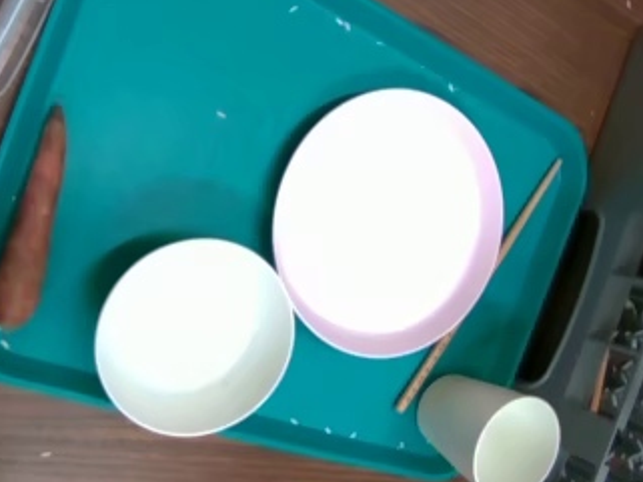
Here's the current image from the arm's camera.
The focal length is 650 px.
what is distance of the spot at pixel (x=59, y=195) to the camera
Approximately 36.3 centimetres.
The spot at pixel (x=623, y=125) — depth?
Roughly 55.1 centimetres.
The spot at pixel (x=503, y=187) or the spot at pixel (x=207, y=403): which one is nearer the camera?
The spot at pixel (x=207, y=403), it seems.
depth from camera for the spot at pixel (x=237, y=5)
40.8 centimetres or so.
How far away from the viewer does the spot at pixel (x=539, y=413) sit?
Looks like 45.3 centimetres.
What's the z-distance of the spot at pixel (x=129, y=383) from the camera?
The depth is 37.5 centimetres.
